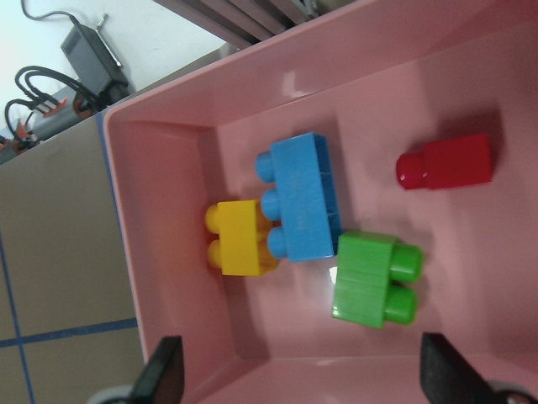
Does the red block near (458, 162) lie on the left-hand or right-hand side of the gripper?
right
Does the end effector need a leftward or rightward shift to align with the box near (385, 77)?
right
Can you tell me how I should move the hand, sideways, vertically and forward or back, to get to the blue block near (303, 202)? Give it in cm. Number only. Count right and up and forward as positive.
[1.3, 4.2, 14.3]
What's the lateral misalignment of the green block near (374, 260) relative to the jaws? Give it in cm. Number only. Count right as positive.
6.1
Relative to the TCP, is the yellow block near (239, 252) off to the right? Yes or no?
no
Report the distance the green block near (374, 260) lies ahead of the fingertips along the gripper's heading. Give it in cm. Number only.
11.9
